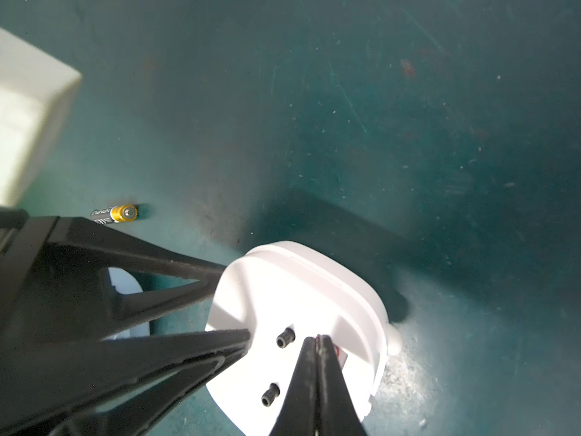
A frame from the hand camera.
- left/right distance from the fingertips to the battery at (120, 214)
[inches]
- 6.6 in to the left.
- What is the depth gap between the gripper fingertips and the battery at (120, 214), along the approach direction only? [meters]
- The battery at (120, 214): 0.127 m.
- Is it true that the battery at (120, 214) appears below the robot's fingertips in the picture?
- No.
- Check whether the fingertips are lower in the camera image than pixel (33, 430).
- No.
